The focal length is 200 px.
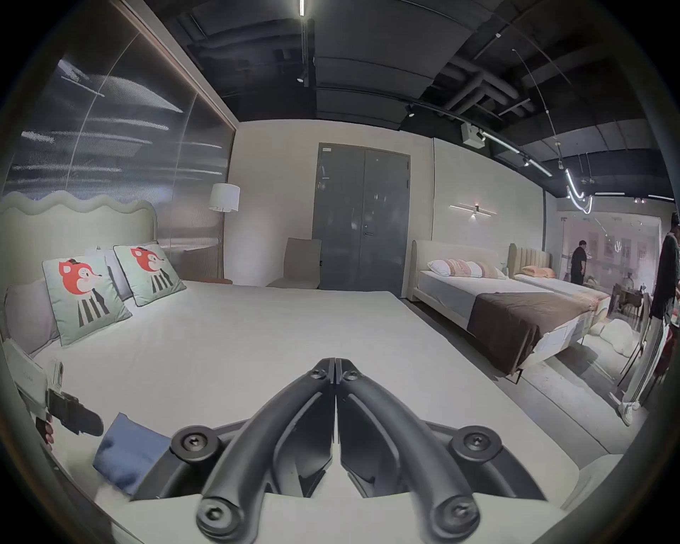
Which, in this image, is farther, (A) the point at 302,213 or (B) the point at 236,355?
(A) the point at 302,213

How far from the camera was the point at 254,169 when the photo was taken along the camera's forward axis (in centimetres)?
257.4

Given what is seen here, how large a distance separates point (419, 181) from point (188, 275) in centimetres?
349.1

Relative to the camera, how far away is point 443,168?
111.04 inches

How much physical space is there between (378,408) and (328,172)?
3.058m

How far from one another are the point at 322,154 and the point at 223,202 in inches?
63.03

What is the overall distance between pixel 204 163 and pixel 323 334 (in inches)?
100.59

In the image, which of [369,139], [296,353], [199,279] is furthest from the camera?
[369,139]

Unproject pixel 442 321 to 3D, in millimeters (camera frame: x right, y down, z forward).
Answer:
(1230, 587, 2190)

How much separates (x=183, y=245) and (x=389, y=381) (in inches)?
92.17

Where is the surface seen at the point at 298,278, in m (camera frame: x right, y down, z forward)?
(-0.416, 0.054, 1.992)

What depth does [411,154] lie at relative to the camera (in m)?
2.772

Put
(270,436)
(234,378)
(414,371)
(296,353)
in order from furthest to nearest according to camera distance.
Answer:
(296,353) → (414,371) → (234,378) → (270,436)

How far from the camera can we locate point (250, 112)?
2382mm

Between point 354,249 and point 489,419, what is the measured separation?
274.5cm

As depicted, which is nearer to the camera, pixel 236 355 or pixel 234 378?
pixel 234 378

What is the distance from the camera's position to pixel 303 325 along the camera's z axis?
802mm

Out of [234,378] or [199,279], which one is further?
[199,279]

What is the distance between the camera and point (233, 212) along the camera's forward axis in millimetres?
2628

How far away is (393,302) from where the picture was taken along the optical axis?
118.6 centimetres

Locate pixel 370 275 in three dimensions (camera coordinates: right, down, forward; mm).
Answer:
(466, 40, 3057)

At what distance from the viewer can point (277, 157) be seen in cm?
258.3

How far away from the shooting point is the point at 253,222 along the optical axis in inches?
105.92
